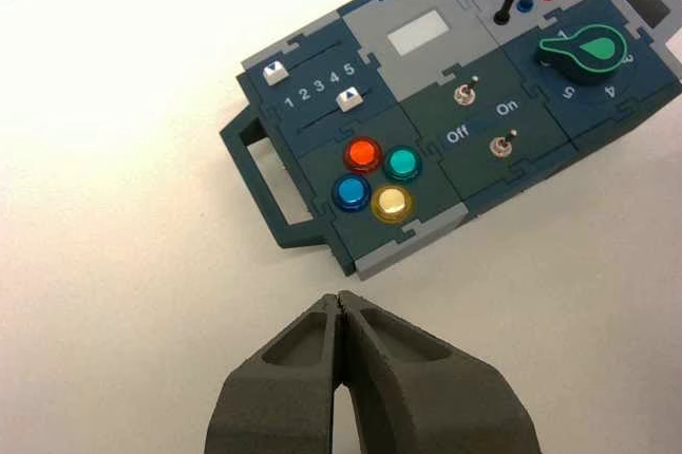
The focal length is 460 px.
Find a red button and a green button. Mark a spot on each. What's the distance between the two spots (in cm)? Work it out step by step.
Red button: at (362, 155), depth ~ 36.8 cm
Green button: at (403, 164), depth ~ 36.2 cm
Offset across the image ~ 3.3 cm
Depth offset = 36.8 - 36.2 = 0.6 cm
Distance = sqrt(offset across the image**2 + depth offset**2) = sqrt(3.3**2 + 0.6**2) = 3.4 cm
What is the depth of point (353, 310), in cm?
11.8
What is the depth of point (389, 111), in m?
0.381
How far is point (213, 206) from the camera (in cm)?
47.6
